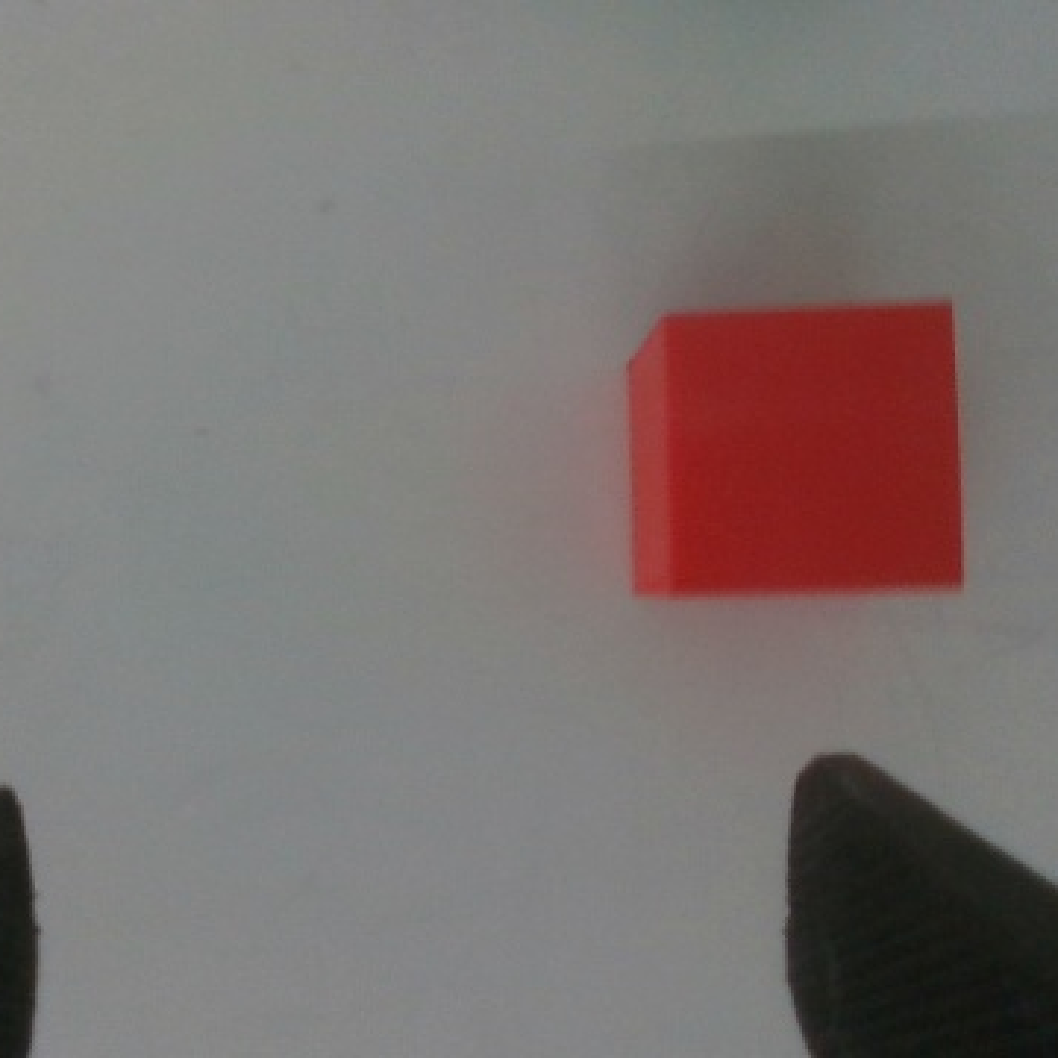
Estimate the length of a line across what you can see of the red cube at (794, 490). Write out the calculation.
True size ≈ 4.7 cm
Endpoints: (789, 311), (798, 593)
Size in the image = √((798 - 789)² + (593 - 311)²) = 282 px
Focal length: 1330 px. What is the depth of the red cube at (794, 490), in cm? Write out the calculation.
Distance from the camera = focal length · true size / size in the image = 1330 · 4.7 / 282 = 22.2 cm
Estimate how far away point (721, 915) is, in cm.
27.5
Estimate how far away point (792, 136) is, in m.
0.28
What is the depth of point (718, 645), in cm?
27.7
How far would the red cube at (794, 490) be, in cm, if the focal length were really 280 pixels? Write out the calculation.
Distance from the camera = focal length · true size / size in the image = 280 · 4.7 / 282 = 4.7 cm
